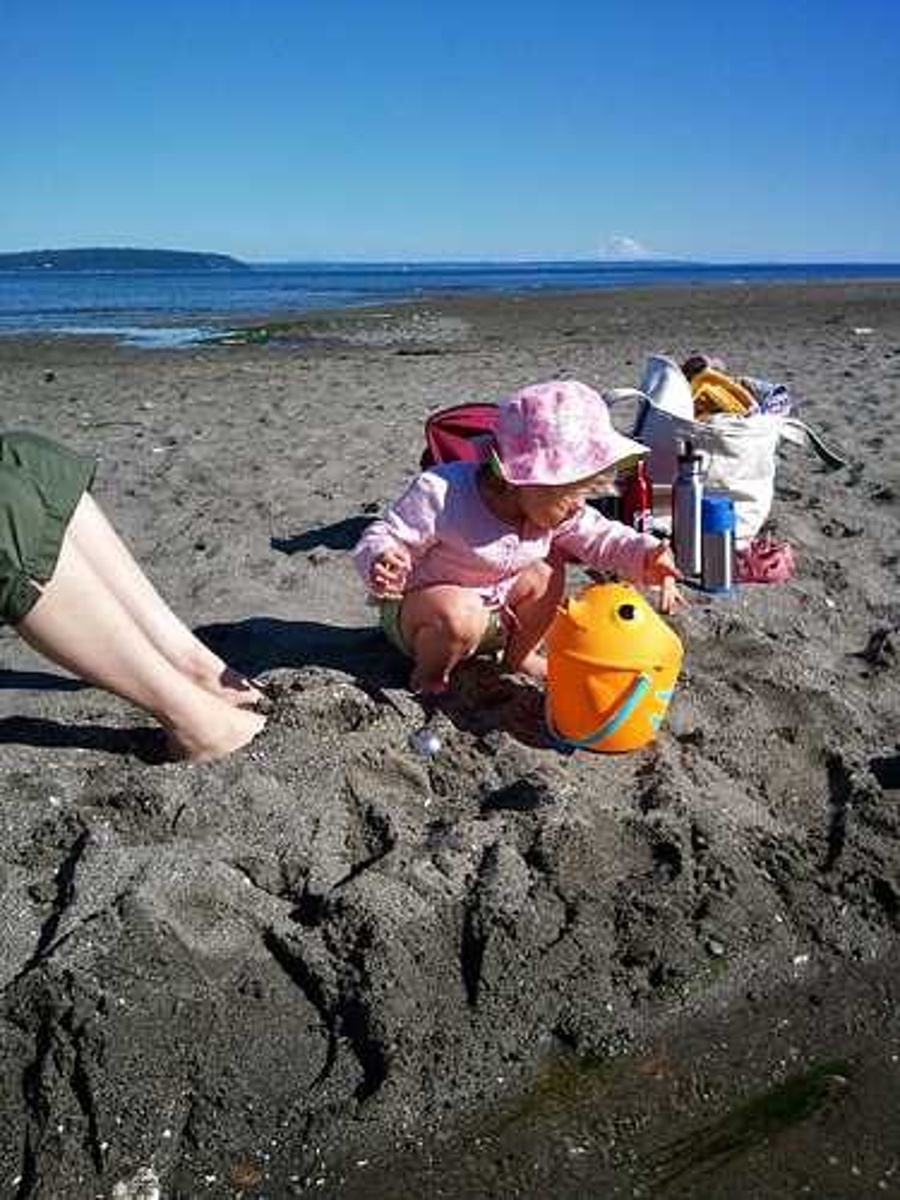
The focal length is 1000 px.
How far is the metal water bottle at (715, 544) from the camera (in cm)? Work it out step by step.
Edges: (718, 494), (718, 593)
Physical span ≈ 39.4 cm
Span in pixels = 593 − 494 = 99 px
Distance = focal length × physical span ÷ span in pixels = 1000 × 39.4 ÷ 99 = 398.0 cm
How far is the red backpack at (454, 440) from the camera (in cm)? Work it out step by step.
Edges: (424, 430), (492, 430)
Physical span ≈ 28.7 cm
Span in pixels = 492 − 424 = 68 px
Distance = focal length × physical span ÷ span in pixels = 1000 × 28.7 ÷ 68 = 422.1 cm
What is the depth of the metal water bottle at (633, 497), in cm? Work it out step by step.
Edges: (637, 463), (640, 532)
Physical span ≈ 30.6 cm
Span in pixels = √((640 − 637)² + (532 − 463)²) = 69 px
Distance = focal length × physical span ÷ span in pixels = 1000 × 30.6 ÷ 69 = 443.5 cm
